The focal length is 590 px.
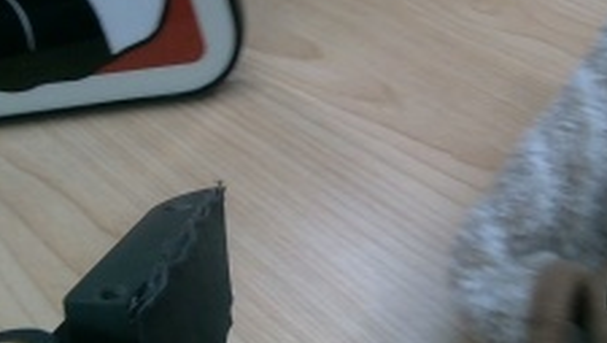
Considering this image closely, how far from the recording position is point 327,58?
8.59 inches

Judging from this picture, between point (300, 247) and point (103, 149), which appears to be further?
point (103, 149)

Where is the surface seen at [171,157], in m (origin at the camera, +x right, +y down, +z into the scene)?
(-0.044, -0.004, 0.207)

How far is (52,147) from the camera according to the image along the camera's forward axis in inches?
8.64

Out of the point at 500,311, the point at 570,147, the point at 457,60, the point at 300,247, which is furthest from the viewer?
the point at 457,60

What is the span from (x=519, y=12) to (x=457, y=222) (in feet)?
0.301

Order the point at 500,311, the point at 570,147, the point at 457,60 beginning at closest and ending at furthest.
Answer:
1. the point at 500,311
2. the point at 570,147
3. the point at 457,60

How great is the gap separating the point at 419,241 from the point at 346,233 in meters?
0.022

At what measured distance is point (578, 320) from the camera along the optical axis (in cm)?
10.4

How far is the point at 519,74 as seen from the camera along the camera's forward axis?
0.652ft

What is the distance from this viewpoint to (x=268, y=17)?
235mm

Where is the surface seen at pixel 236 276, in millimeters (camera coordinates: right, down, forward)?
(-20, 32, 179)

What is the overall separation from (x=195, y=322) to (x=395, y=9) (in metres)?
0.172

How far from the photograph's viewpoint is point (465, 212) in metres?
0.175

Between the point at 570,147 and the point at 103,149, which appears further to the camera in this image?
the point at 103,149

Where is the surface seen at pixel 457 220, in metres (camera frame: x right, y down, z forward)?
(0.047, 0.015, 0.174)

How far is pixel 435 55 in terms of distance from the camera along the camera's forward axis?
0.689 feet

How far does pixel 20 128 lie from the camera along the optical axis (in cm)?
22.8

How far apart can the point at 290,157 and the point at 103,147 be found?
0.067 m

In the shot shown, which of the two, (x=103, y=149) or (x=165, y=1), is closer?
(x=165, y=1)

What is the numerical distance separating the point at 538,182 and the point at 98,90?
0.154m

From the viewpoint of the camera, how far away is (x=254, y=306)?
0.173 meters

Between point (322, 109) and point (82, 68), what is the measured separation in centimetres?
8.1
